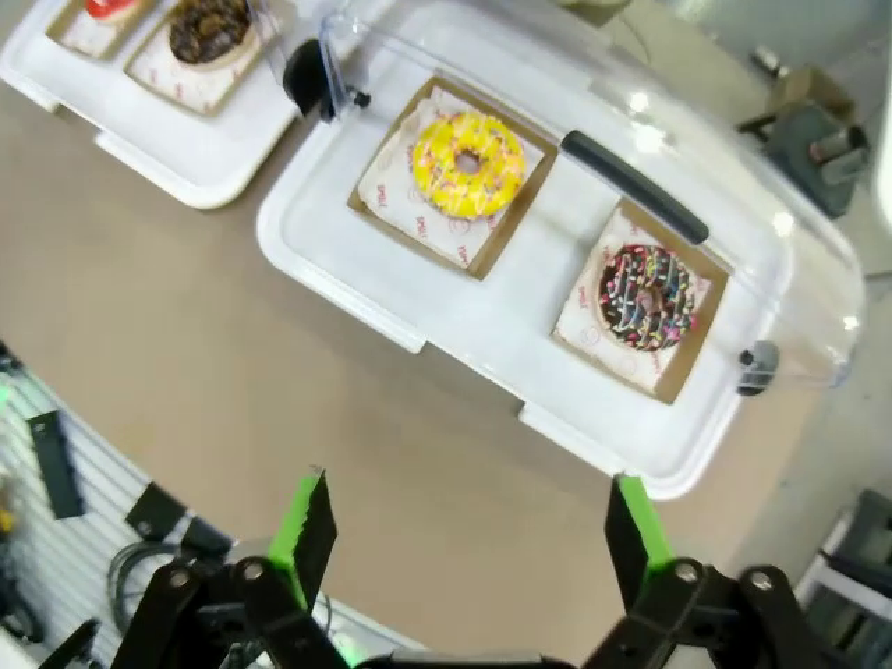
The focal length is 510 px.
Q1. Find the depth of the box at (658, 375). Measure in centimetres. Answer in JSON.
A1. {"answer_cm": 43.8}

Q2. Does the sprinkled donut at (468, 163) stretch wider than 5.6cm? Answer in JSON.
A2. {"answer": true}

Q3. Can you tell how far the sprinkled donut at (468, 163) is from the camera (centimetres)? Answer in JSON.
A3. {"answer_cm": 42.0}

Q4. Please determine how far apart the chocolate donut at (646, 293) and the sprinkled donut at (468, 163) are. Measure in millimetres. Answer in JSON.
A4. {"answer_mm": 191}

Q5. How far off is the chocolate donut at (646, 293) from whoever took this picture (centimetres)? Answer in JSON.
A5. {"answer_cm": 41.7}

